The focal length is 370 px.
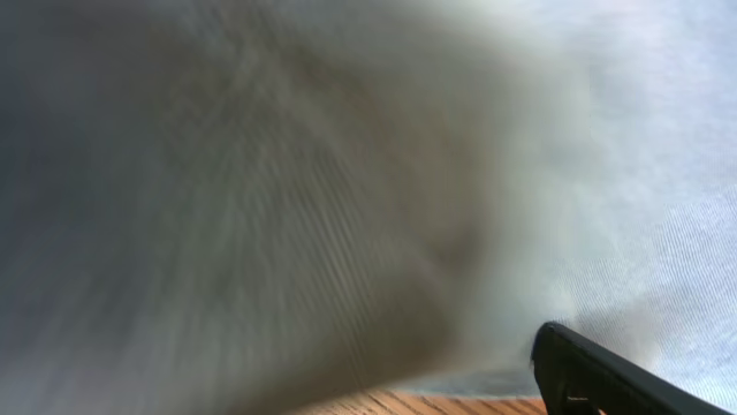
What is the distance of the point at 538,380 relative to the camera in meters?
0.094

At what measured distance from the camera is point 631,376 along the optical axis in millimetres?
65

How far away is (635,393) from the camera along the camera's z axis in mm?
61

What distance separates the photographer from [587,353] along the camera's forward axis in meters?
0.074
